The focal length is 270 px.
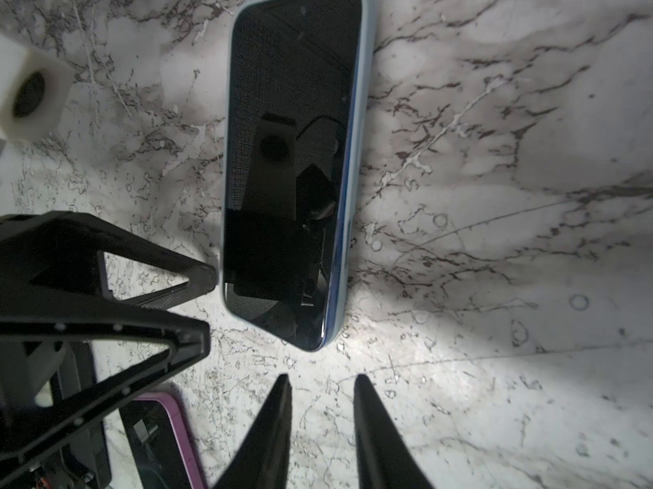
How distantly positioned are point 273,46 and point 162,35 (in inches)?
3.59

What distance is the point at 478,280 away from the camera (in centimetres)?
11.1

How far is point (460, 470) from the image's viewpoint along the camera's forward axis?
0.414ft

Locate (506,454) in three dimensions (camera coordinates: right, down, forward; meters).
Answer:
(0.075, 0.082, 0.117)

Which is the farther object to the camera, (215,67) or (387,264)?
(215,67)

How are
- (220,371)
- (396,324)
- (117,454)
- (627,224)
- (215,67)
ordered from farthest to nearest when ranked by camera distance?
1. (117,454)
2. (220,371)
3. (215,67)
4. (396,324)
5. (627,224)

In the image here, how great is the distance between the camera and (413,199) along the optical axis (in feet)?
0.384

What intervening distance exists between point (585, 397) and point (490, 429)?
1.44 inches

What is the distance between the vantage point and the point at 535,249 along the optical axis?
4.02 inches

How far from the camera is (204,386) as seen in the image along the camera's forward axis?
19.2cm

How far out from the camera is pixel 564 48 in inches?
3.54

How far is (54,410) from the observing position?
0.099 meters

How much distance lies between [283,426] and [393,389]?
72mm

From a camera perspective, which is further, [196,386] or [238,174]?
[196,386]

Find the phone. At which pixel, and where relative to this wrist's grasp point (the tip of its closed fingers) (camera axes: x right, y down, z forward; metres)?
(282, 127), offset (-0.019, -0.100, 0.032)

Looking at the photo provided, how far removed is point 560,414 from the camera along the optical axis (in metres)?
0.107

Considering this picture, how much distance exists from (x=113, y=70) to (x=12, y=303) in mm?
175

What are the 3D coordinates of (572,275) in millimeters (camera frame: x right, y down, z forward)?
(88, 10, 99)
